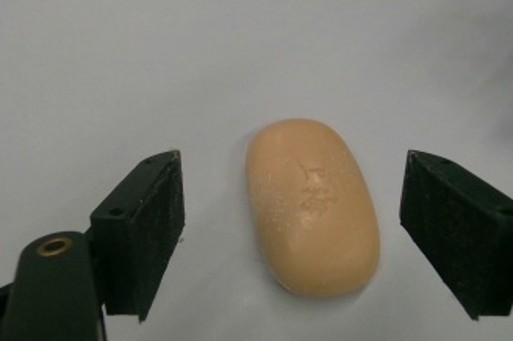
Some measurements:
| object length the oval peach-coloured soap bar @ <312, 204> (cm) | 8.6 |
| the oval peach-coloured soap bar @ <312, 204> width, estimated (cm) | 5.5 |
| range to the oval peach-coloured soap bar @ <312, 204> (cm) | 15.1 |
